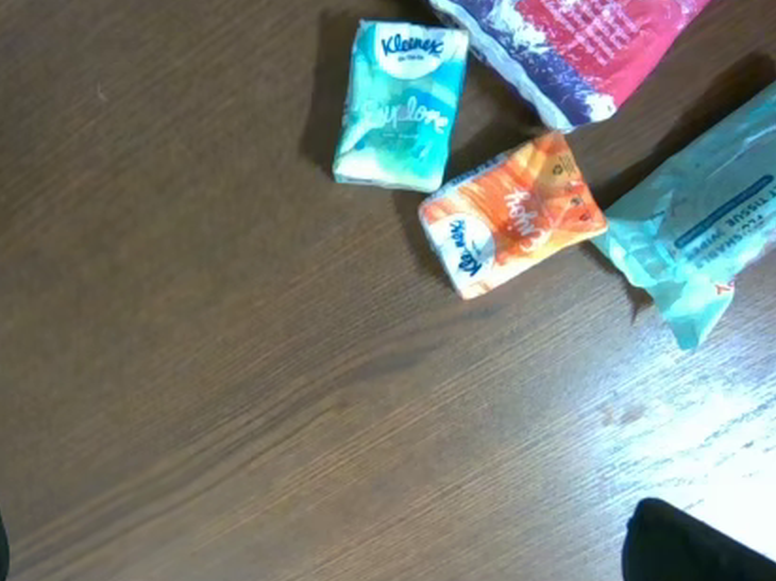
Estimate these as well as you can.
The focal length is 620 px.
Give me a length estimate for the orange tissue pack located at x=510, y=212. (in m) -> 0.074m
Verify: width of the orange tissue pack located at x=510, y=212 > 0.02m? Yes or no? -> Yes
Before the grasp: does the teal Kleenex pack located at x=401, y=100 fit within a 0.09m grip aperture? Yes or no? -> Yes
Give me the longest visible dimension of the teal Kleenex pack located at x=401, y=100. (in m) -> 0.075m
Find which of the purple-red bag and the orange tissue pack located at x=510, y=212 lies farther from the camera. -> The orange tissue pack
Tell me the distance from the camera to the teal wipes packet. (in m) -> 0.274m
